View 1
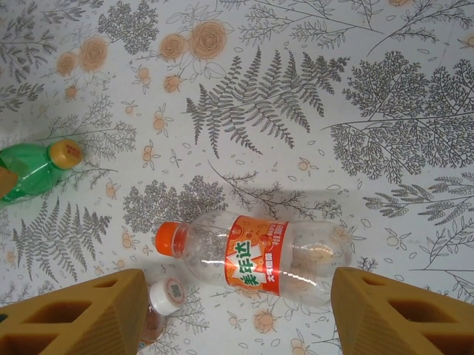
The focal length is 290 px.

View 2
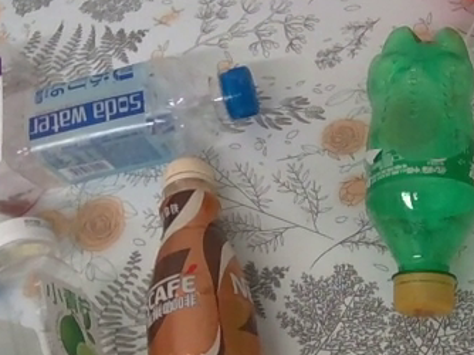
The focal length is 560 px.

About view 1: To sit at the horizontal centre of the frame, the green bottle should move right.
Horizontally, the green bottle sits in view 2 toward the right.
